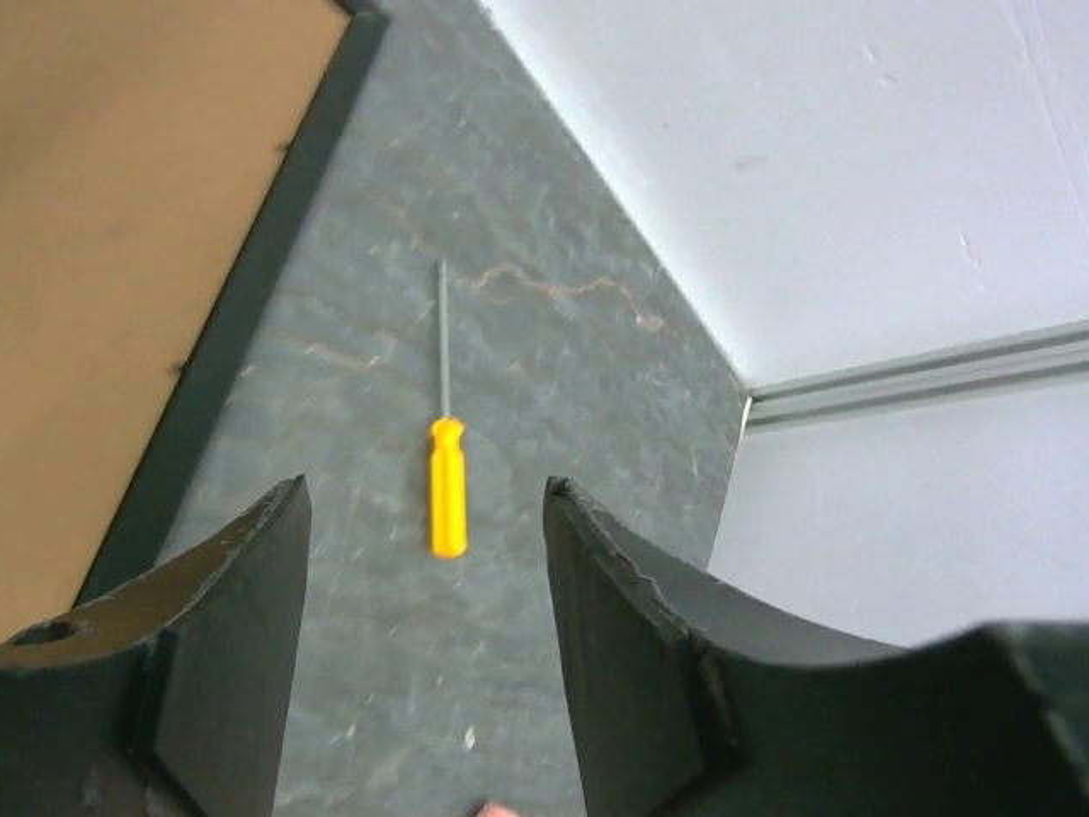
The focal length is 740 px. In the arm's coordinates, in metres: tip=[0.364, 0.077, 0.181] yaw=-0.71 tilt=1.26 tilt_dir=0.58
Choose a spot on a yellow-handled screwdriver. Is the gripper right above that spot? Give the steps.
Yellow-handled screwdriver: pixel (446, 460)
Where the gripper would land: (149, 546)
Gap right in the image ≈ 0.145 m
Gap up in the image ≈ 0.051 m
Image right, in the arm's axes = (cos(yaw), sin(yaw)) = (cos(-0.71), sin(-0.71)) = (0.758, -0.652)
Image up, in the arm's axes = (-sin(yaw), cos(yaw)) = (0.652, 0.758)
Move = gap right × image right + gap up × image up = 0.145 × (0.758, -0.652) + 0.051 × (0.652, 0.758) = (0.143, -0.056) m
Target = tip + move = (0.364, 0.077) + (0.143, -0.056) = (0.507, 0.021) m
Distance to move = √(0.143² + (-0.056)²) = 0.154 m
Lined up (within 0.02 m)? 0.154 ≥ 0.02, so no
